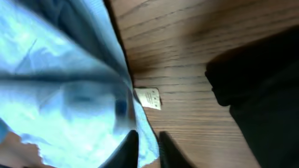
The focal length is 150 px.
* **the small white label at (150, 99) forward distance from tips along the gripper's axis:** 2.7 inches
